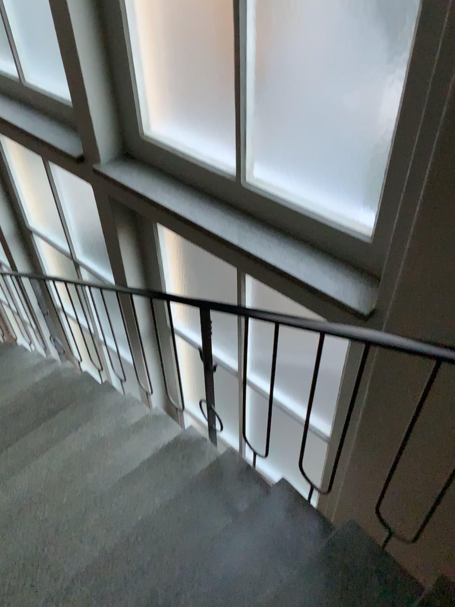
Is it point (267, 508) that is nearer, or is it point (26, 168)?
point (267, 508)

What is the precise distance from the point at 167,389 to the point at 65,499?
0.76 metres

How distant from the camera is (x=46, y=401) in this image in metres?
3.69

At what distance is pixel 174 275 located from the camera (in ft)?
9.39

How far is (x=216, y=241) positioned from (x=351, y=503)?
1.27 meters

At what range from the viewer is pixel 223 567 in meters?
1.82

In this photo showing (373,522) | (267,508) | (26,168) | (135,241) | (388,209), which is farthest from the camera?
(26,168)

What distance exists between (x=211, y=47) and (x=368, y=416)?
1.45 meters

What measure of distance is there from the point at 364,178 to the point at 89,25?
1.32 meters

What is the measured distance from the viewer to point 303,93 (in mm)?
1655

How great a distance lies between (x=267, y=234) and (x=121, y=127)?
94cm

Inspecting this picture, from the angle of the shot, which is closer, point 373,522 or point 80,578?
point 80,578

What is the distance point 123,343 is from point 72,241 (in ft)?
3.90

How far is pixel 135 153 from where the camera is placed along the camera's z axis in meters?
2.48

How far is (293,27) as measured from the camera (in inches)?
61.3

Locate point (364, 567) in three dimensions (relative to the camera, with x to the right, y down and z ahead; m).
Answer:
(0.44, 0.84, 1.67)

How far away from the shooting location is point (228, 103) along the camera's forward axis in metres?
1.89

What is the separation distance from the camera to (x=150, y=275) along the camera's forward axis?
296 cm

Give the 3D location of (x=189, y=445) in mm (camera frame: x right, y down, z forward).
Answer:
(-193, 718, 2615)

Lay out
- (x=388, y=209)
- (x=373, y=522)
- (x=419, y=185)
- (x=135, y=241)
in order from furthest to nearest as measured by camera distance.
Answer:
(x=135, y=241) > (x=373, y=522) > (x=388, y=209) > (x=419, y=185)

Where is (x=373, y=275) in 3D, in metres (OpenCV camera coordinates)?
(0.52, -0.10, 1.84)

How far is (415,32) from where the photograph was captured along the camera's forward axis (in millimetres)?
1313

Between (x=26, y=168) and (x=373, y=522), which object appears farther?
(x=26, y=168)
